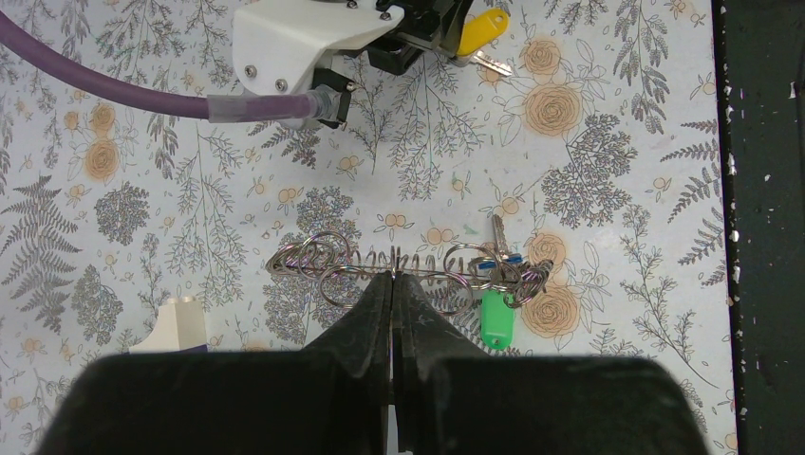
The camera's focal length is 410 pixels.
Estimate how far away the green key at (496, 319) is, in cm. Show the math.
True size ≈ 2.3 cm
Edge pixels: (480, 318), (513, 321)
Size in the image = √((513 − 480)² + (321 − 318)²) = 33 px
Depth = focal length × true size / size in the image = 410 × 2.3 / 33 = 28.6 cm
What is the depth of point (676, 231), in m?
0.277
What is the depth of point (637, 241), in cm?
28.2
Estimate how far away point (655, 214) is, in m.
0.281
